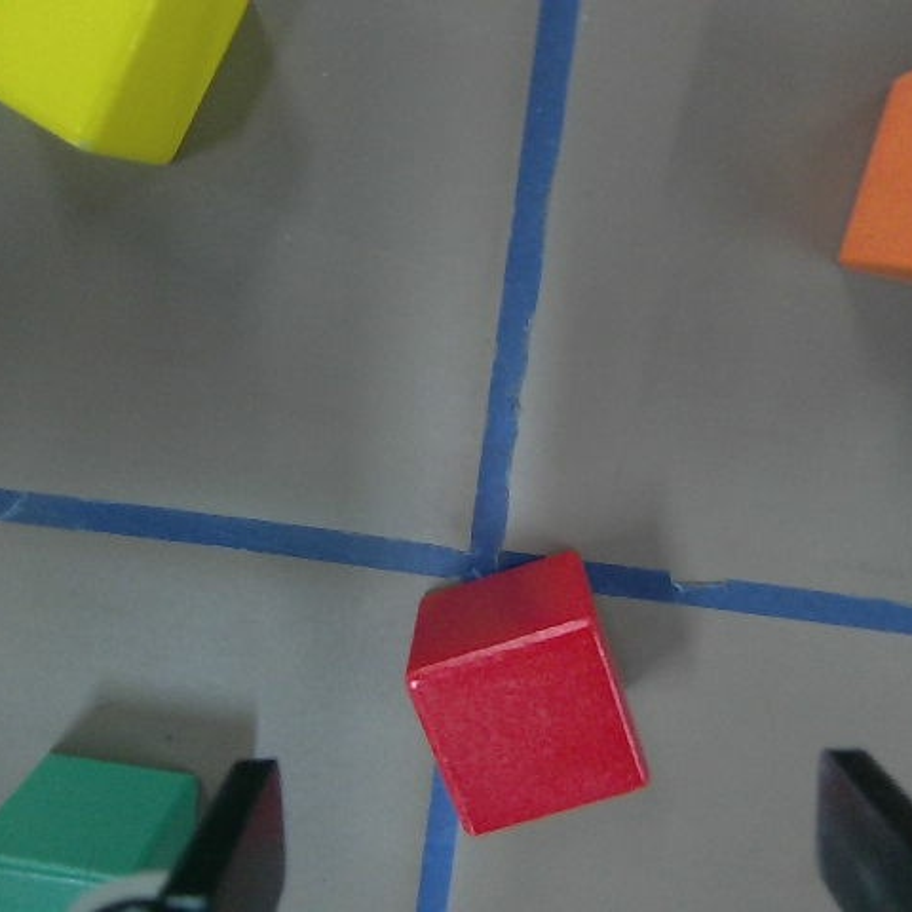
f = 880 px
How far must the end effector move forward until its tips are level with the red block in m?
Answer:
0.055 m.
